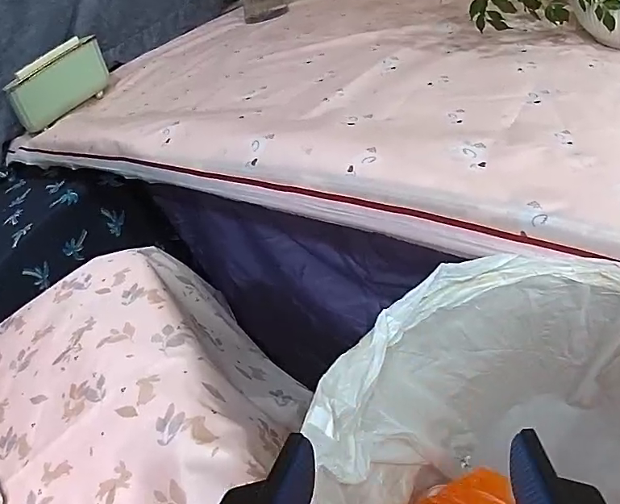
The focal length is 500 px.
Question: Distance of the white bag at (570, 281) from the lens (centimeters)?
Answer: 26.9 cm

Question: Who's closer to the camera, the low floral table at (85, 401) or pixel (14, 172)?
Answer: the low floral table at (85, 401)

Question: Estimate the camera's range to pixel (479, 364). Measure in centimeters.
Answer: 32.3 cm

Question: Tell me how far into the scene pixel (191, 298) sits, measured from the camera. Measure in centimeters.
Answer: 46.4 cm

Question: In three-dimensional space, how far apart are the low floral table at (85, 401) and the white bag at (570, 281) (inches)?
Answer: 13.2 in

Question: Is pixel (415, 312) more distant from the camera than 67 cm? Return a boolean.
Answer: false

